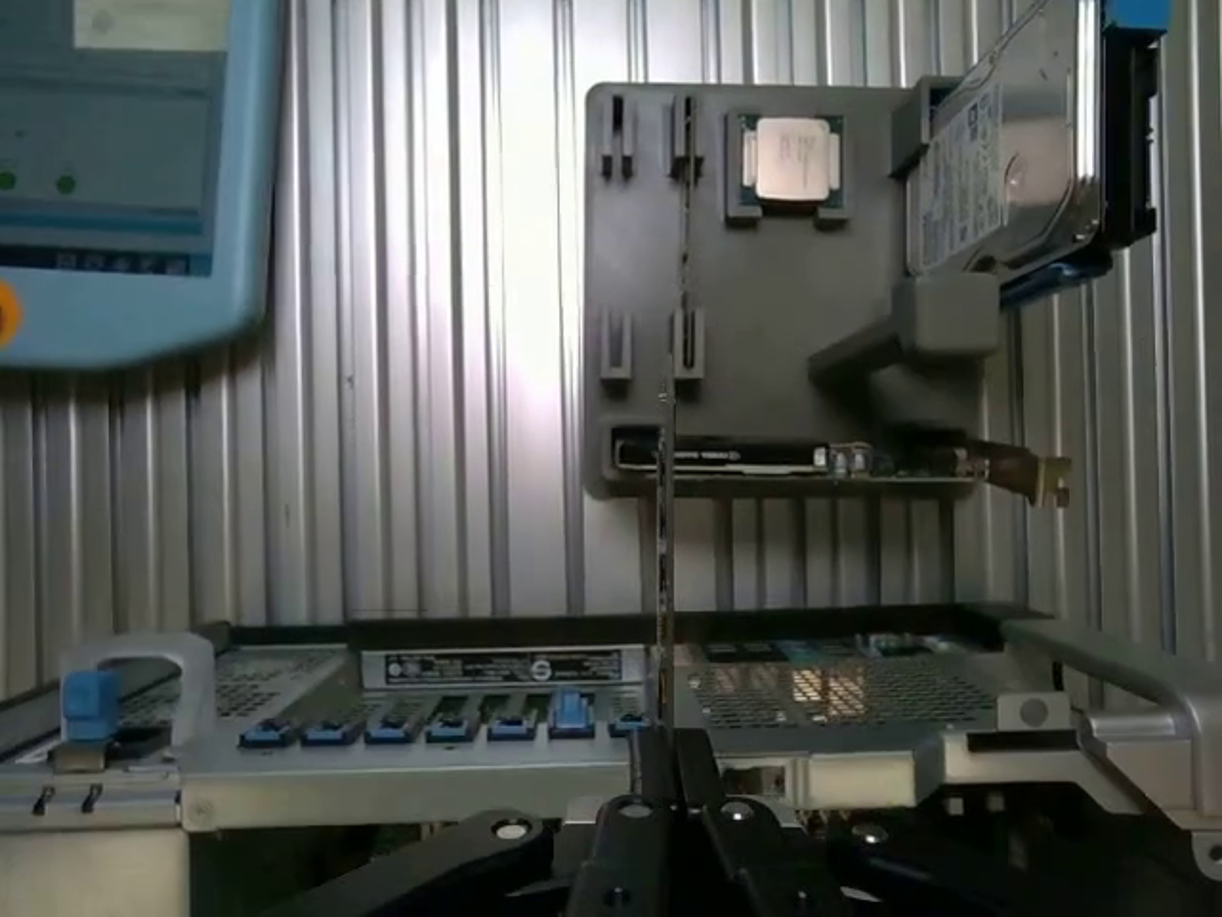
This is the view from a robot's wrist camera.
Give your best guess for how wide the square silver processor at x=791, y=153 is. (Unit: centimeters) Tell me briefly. Somewhere near 4.9 cm.
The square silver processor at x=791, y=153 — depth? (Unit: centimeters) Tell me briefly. 38.0 cm from the camera.
